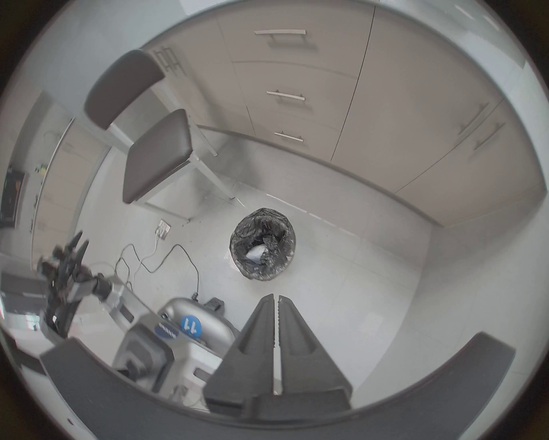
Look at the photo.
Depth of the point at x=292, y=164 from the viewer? approximately 0.867 meters
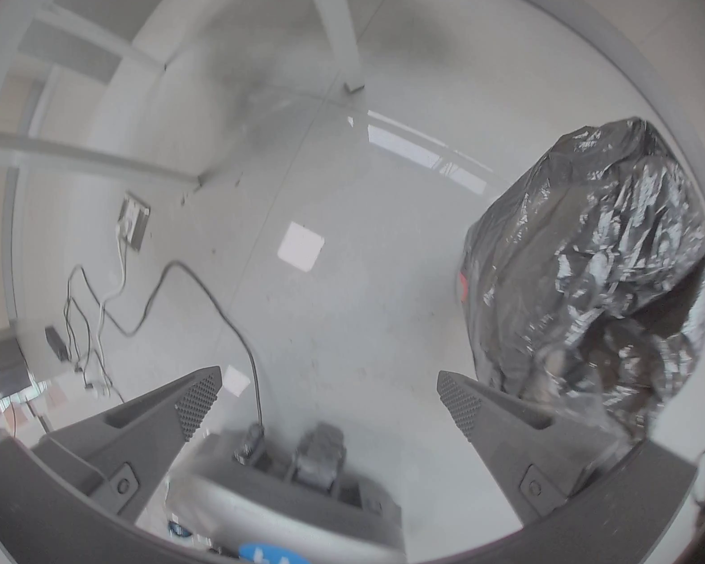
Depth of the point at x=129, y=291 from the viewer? approximately 0.418 meters
